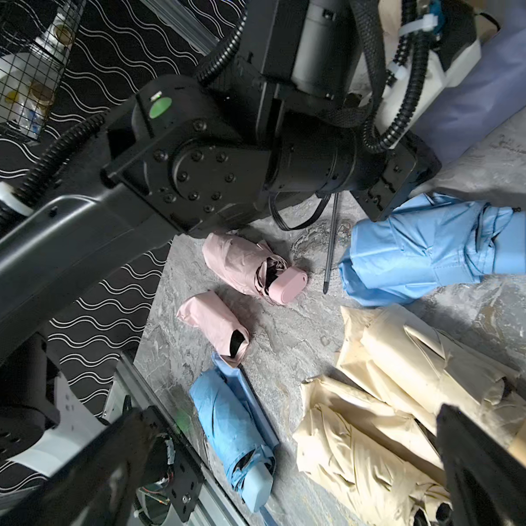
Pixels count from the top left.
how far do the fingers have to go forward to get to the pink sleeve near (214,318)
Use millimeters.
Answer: 295 millimeters
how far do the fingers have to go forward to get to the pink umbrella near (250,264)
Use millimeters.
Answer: 299 millimeters
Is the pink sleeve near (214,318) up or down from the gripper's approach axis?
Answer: down
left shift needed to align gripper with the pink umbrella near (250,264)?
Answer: yes
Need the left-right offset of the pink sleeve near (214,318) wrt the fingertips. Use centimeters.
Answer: 12 centimeters left
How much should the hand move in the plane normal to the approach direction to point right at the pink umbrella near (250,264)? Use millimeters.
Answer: 64 millimeters left and 103 millimeters down
